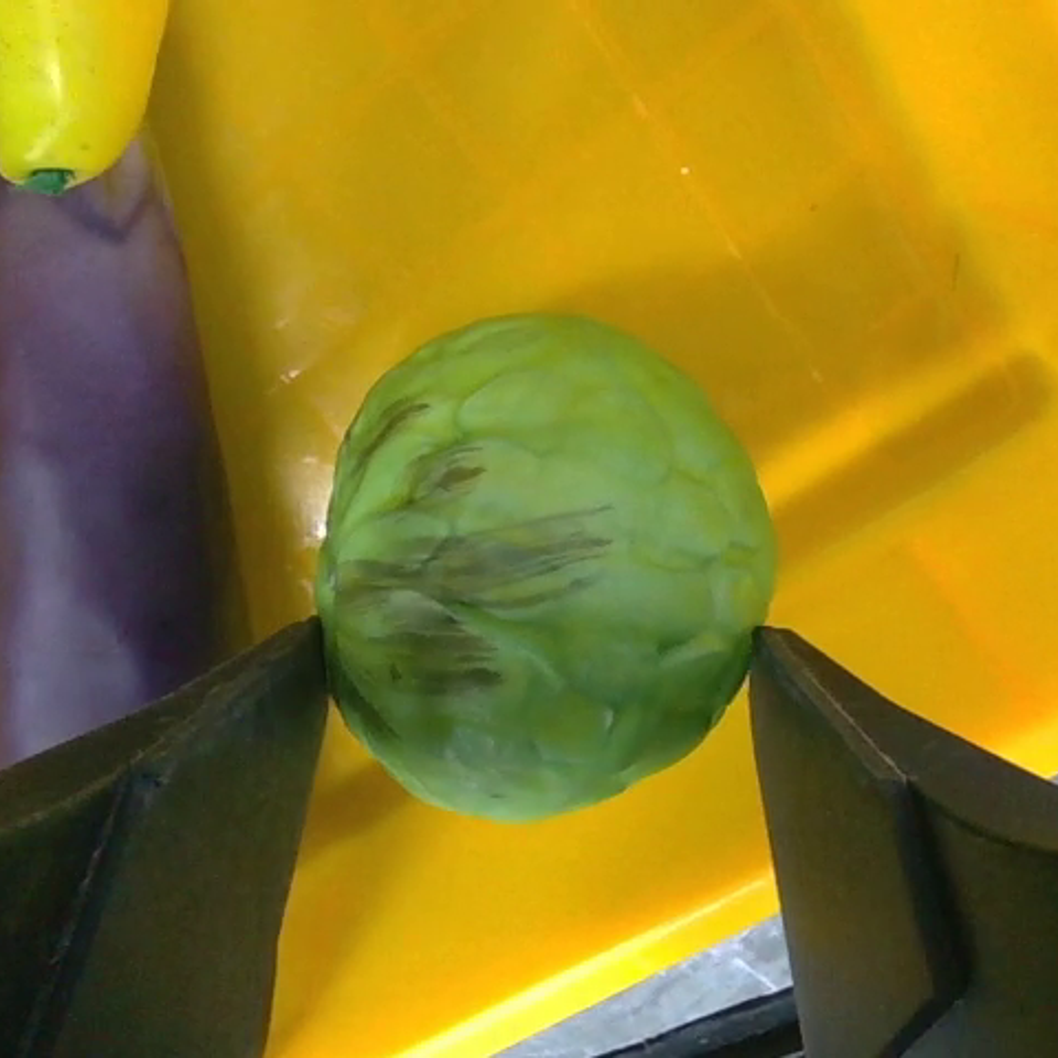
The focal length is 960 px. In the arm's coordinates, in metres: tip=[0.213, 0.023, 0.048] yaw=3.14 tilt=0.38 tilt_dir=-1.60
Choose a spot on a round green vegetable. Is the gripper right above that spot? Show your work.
Round green vegetable: at (545, 574)
Where the gripper would land: (542, 644)
Offset right in the picture: about 0.001 m
Offset up in the picture: about 0.022 m
Picture right, in the arm's axes = (cos(yaw), sin(yaw)) = (cos(3.14), sin(3.14)) = (-1.000, 0.002)
Picture up, in the arm's axes = (-sin(yaw), cos(yaw)) = (-0.002, -1.000)
Move = offset right * picture right + offset up * picture up = 0.001 * (-1.000, 0.002) + 0.022 * (-0.002, -1.000) = (-0.001, -0.022) m
Target = tip + move = (0.213, 0.023) + (-0.001, -0.022) = (0.212, 0.001) m
Distance to move = sqrt((-0.001)^2 + (-0.022)^2) = 0.022 m
Lined up (within 0.02 m)? 0.022 >= 0.02, so no
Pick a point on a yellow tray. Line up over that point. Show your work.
Yellow tray: at (902, 203)
Where the gripper would land: (542, 644)
Offset right in the picture: about 0.060 m
Offset up in the picture: about 0.059 m
Picture right, in the arm's axes = (cos(yaw), sin(yaw)) = (cos(3.14), sin(3.14)) = (-1.000, 0.002)
Picture up, in the arm's axes = (-sin(yaw), cos(yaw)) = (-0.002, -1.000)
Move = offset right * picture right + offset up * picture up = 0.060 * (-1.000, 0.002) + 0.059 * (-0.002, -1.000) = (-0.060, -0.059) m
Target = tip + move = (0.213, 0.023) + (-0.060, -0.059) = (0.153, -0.036) m
Distance to move = sqrt((-0.060)^2 + (-0.059)^2) = 0.084 m
Lined up to begin with (within 0.02 m)? 0.084 >= 0.02, so no
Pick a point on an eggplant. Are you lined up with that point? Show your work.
Eggplant: at (98, 571)
Where the gripper would land: (542, 644)
Offset right in the picture: about -0.066 m
Offset up in the picture: about 0.014 m
Picture right, in the arm's axes = (cos(yaw), sin(yaw)) = (cos(3.14), sin(3.14)) = (-1.000, 0.002)
Picture up, in the arm's axes = (-sin(yaw), cos(yaw)) = (-0.002, -1.000)
Move = offset right * picture right + offset up * picture up = -0.066 * (-1.000, 0.002) + 0.014 * (-0.002, -1.000) = (0.066, -0.014) m
Target = tip + move = (0.213, 0.023) + (0.066, -0.014) = (0.279, 0.009) m
Distance to move = sqrt(0.066^2 + (-0.014)^2) = 0.067 m
Lined up (within 0.02 m)? 0.067 >= 0.02, so no
